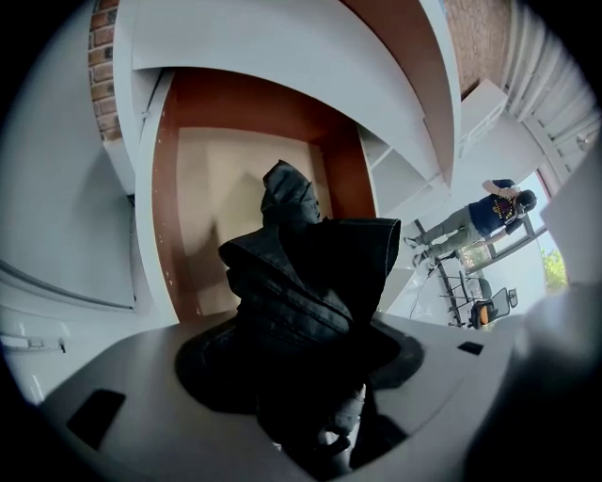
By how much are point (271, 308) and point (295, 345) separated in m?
0.028

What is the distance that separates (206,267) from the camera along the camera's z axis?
6.46 inches

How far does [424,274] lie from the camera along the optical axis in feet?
5.075

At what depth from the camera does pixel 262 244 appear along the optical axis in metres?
0.082

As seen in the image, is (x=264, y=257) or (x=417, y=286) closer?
(x=264, y=257)

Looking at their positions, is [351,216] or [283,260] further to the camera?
[351,216]

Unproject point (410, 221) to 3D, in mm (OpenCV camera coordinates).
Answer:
(1271, -209, 1442)

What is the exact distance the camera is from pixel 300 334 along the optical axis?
2.83 inches

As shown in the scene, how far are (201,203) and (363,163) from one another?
0.262 m

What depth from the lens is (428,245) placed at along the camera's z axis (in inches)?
56.69

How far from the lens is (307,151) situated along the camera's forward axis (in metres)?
0.268

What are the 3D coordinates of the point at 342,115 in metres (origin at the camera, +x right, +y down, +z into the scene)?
(0.069, -0.214, 0.194)

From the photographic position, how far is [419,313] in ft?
3.812

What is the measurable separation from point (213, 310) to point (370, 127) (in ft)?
1.039

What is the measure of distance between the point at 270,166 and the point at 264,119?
3.17 inches

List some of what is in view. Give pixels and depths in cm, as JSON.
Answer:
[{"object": "drawer", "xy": [217, 188], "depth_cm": 17.4}, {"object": "black umbrella", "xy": [310, 272], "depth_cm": 8.2}]

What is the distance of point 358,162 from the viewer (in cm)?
22.9

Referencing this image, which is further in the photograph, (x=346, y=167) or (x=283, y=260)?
(x=346, y=167)
